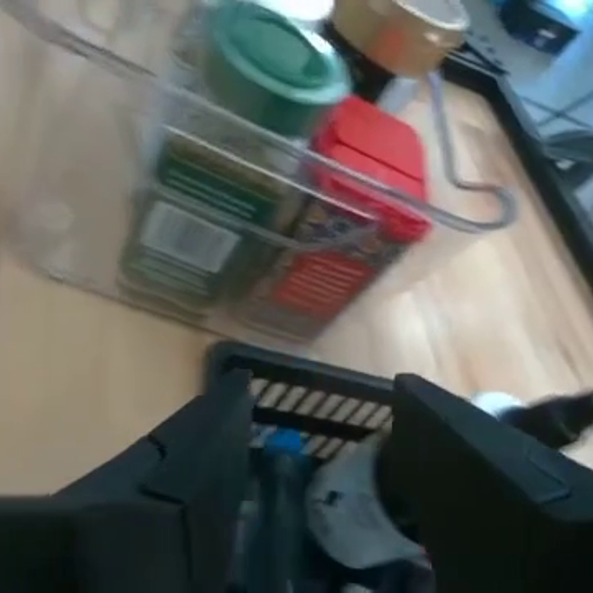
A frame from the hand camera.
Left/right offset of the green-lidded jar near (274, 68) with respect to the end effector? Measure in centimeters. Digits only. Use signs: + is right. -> -1.3
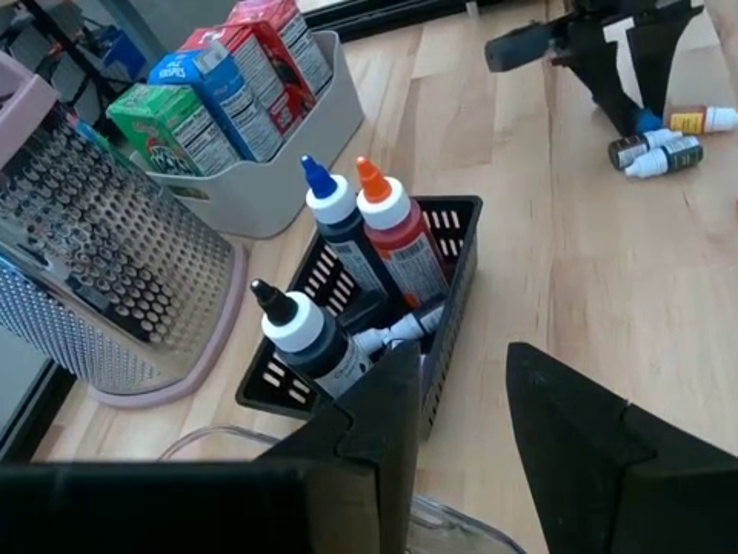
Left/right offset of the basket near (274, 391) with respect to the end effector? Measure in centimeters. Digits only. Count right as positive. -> -9.7
